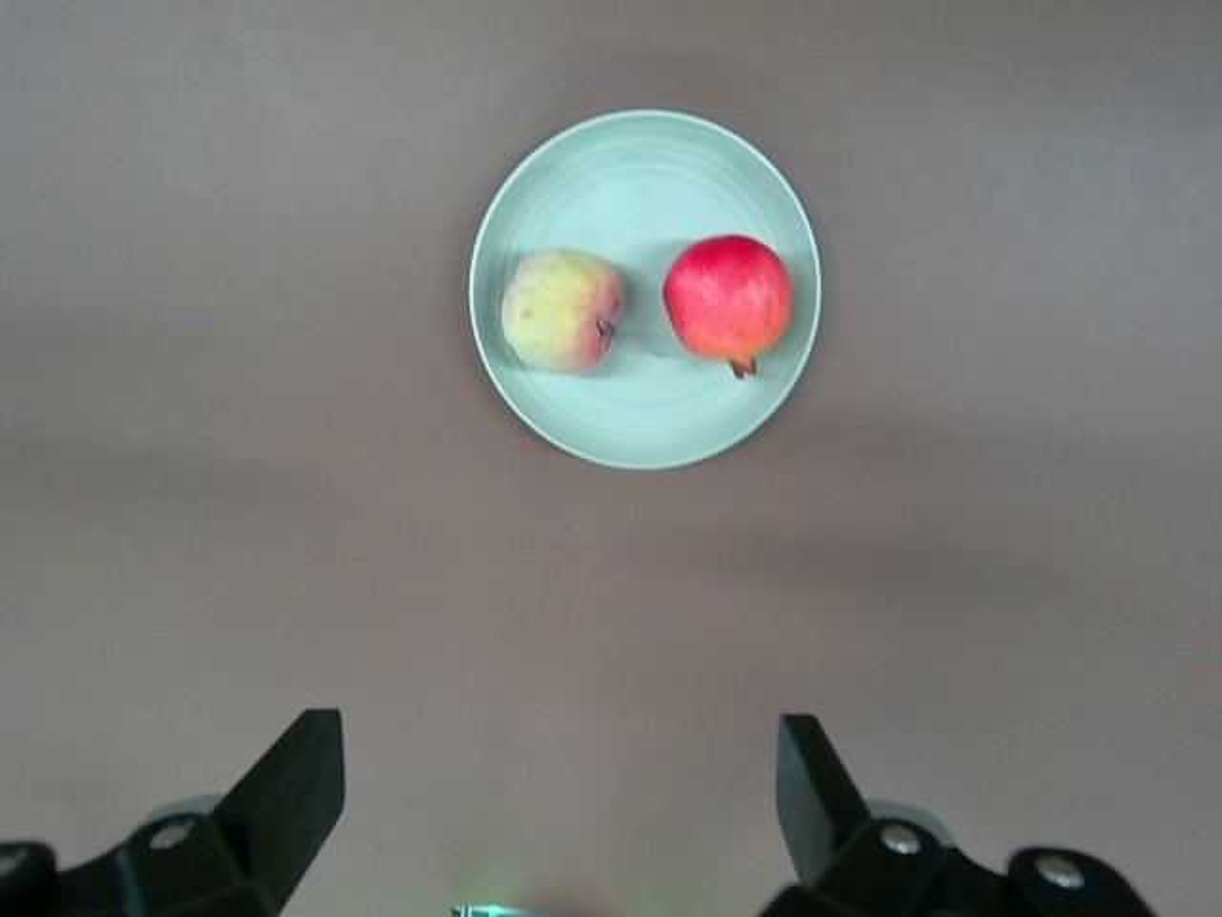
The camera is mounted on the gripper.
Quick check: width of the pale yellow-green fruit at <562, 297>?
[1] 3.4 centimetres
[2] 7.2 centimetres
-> [2] 7.2 centimetres
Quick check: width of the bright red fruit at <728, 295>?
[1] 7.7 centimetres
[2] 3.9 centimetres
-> [1] 7.7 centimetres
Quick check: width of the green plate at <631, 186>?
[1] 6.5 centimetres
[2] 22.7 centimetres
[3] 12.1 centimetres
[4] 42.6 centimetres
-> [2] 22.7 centimetres
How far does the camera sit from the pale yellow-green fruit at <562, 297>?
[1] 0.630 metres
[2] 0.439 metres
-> [2] 0.439 metres
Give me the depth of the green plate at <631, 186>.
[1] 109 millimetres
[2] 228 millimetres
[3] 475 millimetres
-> [3] 475 millimetres
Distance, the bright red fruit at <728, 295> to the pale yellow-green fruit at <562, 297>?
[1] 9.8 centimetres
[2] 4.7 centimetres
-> [1] 9.8 centimetres
